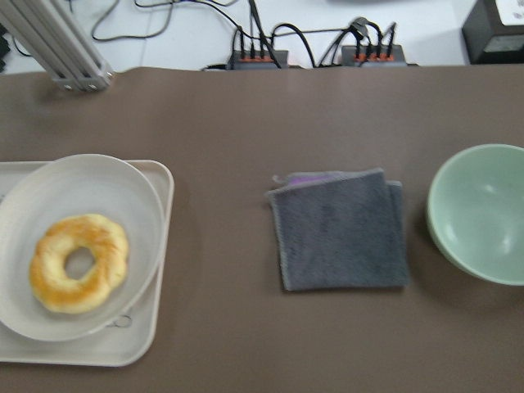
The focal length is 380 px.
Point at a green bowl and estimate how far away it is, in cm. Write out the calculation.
Pixel: (476, 201)
Edge pixels: (475, 146), (475, 275)
Size in the image = 275 - 146 = 129 px
Real size ~ 12.1 cm
Distance from the camera = focal length * real size / size in the image = 380 * 12.1 / 129 = 35.6 cm
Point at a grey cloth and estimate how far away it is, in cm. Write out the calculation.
Pixel: (339, 219)
Edge pixels: (277, 233), (401, 226)
Size in the image = sqrt((401 - 277)**2 + (233 - 226)**2) = 124 px
Real size ~ 12.8 cm
Distance from the camera = focal length * real size / size in the image = 380 * 12.8 / 124 = 39.2 cm
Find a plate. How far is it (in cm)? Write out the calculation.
Pixel: (84, 183)
Edge pixels: (82, 155), (82, 336)
Size in the image = 336 - 155 = 181 px
Real size ~ 19.3 cm
Distance from the camera = focal length * real size / size in the image = 380 * 19.3 / 181 = 40.5 cm
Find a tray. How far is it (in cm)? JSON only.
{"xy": [119, 344], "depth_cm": 38.1}
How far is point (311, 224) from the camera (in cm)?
39.7
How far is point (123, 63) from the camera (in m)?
0.64
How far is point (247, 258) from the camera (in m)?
0.40
